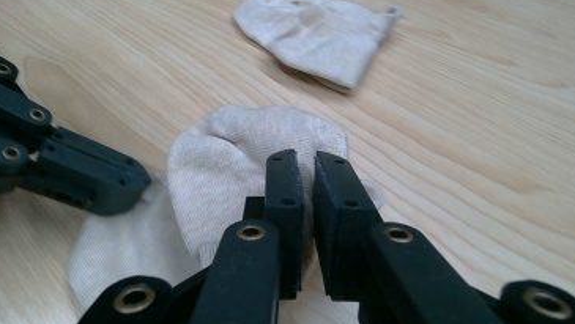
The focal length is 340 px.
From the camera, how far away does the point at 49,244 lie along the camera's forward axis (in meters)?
0.138

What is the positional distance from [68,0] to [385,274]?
30.8 centimetres

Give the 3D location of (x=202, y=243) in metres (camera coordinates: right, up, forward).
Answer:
(-0.024, -0.022, 0.093)

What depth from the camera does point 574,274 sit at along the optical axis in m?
0.144

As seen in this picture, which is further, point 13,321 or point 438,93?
point 438,93

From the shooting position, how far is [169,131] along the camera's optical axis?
0.594 feet

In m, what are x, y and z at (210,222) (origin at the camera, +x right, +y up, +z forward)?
(-0.022, -0.017, 0.096)

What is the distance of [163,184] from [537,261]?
16.4 cm

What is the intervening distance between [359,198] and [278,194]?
0.061 feet

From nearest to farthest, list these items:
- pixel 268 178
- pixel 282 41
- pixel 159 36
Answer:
pixel 268 178
pixel 282 41
pixel 159 36

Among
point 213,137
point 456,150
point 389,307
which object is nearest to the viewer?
point 389,307

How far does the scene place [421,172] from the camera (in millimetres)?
173

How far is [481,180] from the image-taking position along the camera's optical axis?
6.78 inches

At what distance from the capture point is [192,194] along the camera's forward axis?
9.9 cm

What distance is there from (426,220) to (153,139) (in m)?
0.140

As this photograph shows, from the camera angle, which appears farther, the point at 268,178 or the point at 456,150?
the point at 456,150

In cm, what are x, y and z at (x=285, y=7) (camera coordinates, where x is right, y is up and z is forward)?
(-0.1, 10.9, 24.3)

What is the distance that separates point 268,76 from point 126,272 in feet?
0.463

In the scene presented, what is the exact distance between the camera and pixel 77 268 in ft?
0.421

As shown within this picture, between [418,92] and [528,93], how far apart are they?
7.0 centimetres

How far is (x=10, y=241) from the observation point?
13.8cm

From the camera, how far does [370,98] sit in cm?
20.7

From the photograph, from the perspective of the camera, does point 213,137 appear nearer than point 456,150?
Yes
